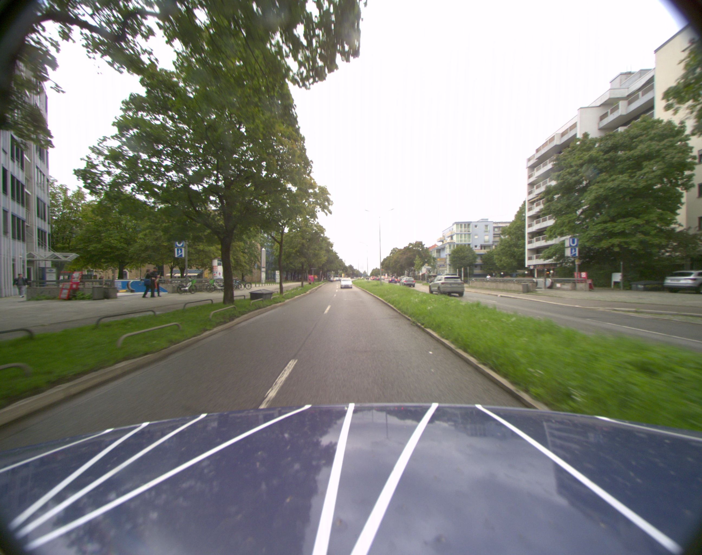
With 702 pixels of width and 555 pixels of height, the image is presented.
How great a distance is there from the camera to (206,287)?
21081 millimetres

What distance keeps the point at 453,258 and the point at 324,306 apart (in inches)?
2303

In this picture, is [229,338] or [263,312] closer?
[229,338]

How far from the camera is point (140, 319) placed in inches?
324

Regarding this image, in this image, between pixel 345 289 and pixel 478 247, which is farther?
pixel 478 247

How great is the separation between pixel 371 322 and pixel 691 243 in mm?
27139

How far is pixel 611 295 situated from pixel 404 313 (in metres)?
15.4

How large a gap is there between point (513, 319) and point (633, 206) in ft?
78.6

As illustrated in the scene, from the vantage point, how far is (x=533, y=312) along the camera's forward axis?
10265 millimetres

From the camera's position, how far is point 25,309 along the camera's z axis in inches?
416

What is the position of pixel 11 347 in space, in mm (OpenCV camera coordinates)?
(-7156, 1406, 5175)

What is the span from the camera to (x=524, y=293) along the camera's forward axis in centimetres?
1916

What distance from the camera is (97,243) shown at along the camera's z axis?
3164cm

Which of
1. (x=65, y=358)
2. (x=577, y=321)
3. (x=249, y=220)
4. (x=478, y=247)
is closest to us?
(x=65, y=358)

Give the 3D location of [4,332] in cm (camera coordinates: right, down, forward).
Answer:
(-933, 140, 661)

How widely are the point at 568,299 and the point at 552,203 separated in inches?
538

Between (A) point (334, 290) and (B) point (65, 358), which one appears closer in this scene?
(B) point (65, 358)

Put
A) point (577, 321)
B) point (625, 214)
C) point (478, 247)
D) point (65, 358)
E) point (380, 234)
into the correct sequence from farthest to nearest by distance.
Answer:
point (478, 247), point (380, 234), point (625, 214), point (577, 321), point (65, 358)

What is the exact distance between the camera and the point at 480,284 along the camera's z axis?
94.4 feet

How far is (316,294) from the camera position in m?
24.7

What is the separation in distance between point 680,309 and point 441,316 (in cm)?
1080

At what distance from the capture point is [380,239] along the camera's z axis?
32.8m

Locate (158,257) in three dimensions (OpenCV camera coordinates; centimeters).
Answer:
(-2721, -320, 3467)
